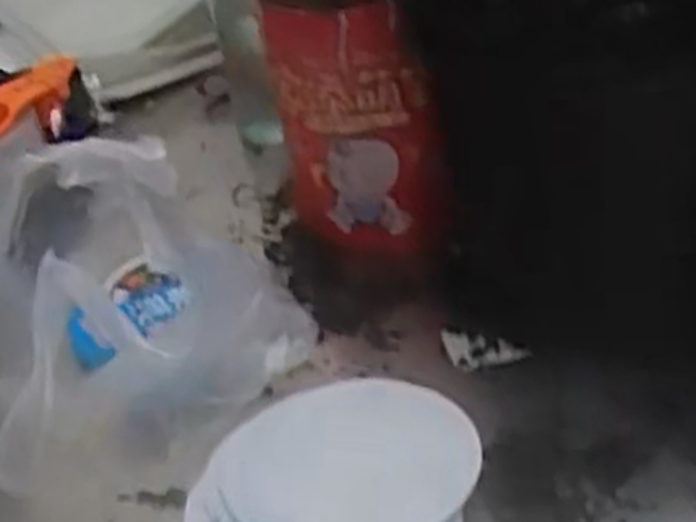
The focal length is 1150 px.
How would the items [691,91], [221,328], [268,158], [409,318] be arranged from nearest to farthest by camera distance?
[691,91] → [221,328] → [409,318] → [268,158]

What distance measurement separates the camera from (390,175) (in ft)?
2.41

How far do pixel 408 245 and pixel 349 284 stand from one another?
51 mm

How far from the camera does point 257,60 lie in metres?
0.99

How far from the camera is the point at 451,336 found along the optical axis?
0.69 metres

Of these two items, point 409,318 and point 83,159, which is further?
point 409,318

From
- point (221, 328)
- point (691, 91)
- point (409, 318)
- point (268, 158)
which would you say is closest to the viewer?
point (691, 91)

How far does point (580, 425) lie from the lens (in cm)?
62.0

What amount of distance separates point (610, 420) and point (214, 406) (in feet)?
0.71

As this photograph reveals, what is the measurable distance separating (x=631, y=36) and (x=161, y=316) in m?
0.34

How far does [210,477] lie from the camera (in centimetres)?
59.2

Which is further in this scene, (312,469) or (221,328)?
(221,328)

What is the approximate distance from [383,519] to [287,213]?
32.4 centimetres

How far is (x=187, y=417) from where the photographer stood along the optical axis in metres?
0.64

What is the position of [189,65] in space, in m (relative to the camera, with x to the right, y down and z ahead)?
(-0.141, -0.174, 1.028)

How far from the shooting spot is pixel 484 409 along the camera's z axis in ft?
2.11

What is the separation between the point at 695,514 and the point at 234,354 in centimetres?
25.9

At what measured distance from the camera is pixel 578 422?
0.62 meters

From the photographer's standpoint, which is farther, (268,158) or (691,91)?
(268,158)

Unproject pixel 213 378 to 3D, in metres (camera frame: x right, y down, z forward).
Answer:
(-0.075, 0.066, 0.641)

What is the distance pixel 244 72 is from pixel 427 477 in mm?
532

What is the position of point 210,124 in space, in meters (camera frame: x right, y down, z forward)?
(-0.119, -0.119, 1.003)

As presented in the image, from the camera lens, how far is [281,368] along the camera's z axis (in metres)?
0.67
